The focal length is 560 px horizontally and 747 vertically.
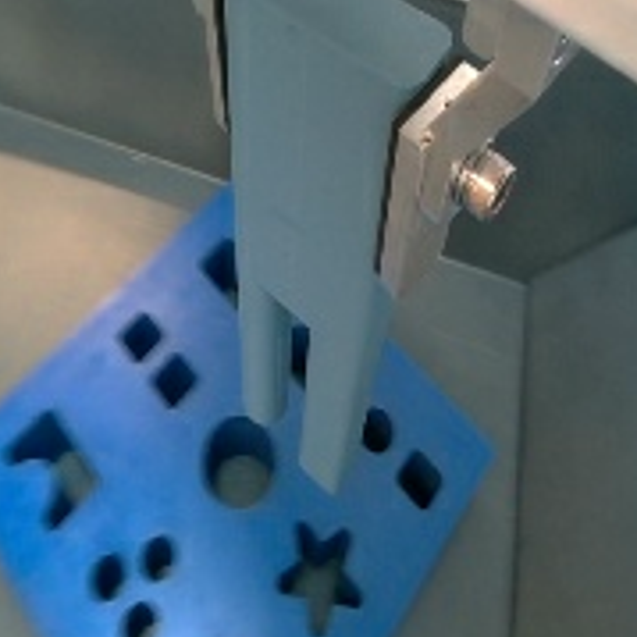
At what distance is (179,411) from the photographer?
33.2cm

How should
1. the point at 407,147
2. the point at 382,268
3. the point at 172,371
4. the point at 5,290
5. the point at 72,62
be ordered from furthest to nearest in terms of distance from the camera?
1. the point at 72,62
2. the point at 5,290
3. the point at 172,371
4. the point at 382,268
5. the point at 407,147

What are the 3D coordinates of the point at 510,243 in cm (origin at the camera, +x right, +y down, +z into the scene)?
(15.0, -4.4, 43.9)

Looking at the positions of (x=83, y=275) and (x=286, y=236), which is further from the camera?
(x=83, y=275)

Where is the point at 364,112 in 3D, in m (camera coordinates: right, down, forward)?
(0.010, -0.033, 0.118)

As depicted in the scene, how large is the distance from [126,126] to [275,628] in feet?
1.093

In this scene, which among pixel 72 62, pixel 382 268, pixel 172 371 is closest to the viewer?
pixel 382 268

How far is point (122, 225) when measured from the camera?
443 mm

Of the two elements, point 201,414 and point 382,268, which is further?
point 201,414

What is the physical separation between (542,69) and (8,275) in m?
0.423

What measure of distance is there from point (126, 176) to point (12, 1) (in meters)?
0.134

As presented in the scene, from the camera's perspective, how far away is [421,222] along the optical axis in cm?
12.3

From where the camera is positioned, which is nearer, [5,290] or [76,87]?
[5,290]

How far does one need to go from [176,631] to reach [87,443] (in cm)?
9.6

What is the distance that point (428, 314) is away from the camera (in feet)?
1.429

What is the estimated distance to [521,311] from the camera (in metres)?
0.446

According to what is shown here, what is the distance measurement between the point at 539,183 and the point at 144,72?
31.0 cm

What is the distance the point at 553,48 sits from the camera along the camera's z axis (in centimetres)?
9.0

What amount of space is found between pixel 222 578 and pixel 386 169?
0.746ft

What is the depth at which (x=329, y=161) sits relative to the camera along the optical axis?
0.132 m

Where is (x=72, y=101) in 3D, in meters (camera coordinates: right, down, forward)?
(-0.213, -0.141, 0.465)

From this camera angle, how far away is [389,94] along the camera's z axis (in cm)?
11.2

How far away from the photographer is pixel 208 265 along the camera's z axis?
0.383 metres
